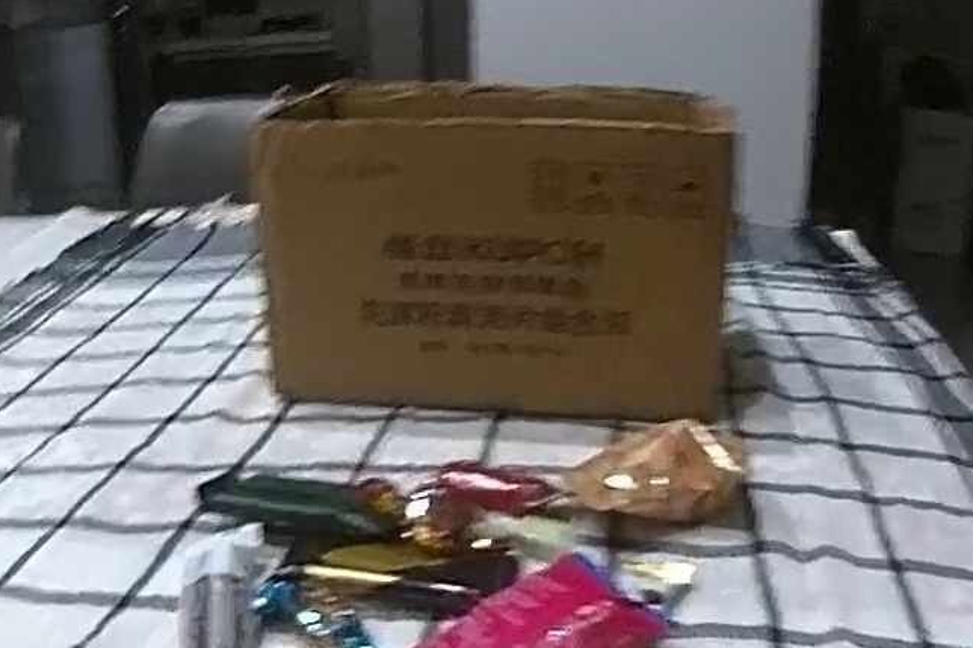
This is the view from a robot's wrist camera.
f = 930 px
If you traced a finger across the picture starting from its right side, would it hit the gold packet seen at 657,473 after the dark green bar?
no
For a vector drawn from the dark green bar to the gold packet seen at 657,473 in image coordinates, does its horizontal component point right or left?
right
